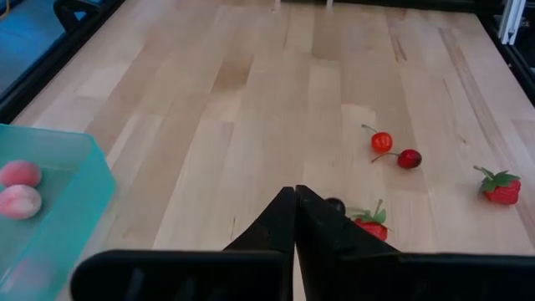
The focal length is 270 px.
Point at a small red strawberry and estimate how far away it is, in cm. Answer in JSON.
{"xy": [500, 184], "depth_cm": 28.5}
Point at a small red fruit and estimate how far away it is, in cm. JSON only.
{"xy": [410, 158], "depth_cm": 31.2}
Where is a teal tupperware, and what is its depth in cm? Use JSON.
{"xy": [43, 241], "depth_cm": 20.8}
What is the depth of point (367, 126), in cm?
36.3
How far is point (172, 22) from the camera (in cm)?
50.4
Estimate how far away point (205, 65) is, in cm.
43.2
